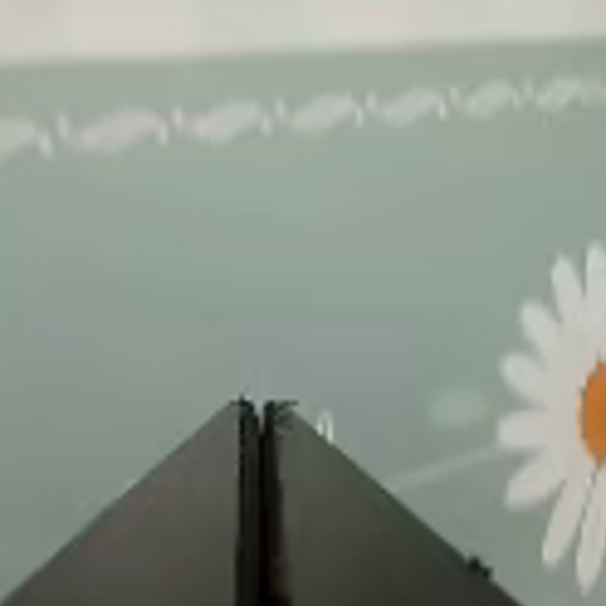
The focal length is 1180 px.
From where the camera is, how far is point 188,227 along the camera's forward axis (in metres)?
0.330

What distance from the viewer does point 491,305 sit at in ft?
1.305

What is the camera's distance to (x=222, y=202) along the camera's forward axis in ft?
1.103

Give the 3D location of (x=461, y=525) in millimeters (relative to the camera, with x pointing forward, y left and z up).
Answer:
(391, -52, -73)

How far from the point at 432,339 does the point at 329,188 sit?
6.3 cm

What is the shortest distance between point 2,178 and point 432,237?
0.146 m

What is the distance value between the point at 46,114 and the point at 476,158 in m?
0.153

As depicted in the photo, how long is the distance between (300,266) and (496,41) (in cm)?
11.1

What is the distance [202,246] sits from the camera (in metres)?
0.333

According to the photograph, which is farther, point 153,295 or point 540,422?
point 540,422

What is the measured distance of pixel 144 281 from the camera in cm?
32.2

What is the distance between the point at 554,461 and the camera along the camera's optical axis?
41.6 cm

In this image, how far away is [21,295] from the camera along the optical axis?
30.2 cm

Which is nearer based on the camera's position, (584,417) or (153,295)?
(153,295)

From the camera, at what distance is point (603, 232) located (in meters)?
0.429

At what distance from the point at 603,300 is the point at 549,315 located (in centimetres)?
2.8

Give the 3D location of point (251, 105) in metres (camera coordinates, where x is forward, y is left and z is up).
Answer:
(0.341, 0.015, 0.058)

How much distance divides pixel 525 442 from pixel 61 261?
0.597 feet

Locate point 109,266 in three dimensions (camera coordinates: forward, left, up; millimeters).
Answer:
(316, 52, 10)

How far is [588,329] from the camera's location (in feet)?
1.396
